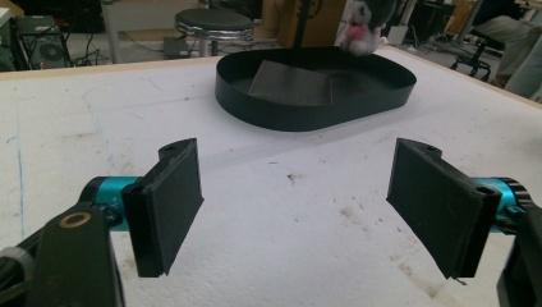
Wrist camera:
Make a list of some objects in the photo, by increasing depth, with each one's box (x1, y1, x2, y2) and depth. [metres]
- black oval tray: [215, 47, 417, 132]; 0.351 m
- black round stool: [175, 9, 253, 56]; 1.014 m
- computer tower: [17, 15, 72, 69]; 1.231 m
- cardboard box: [277, 0, 345, 47]; 2.383 m
- black office chair: [450, 29, 505, 82]; 2.725 m
- computer tower: [408, 1, 455, 43]; 3.349 m

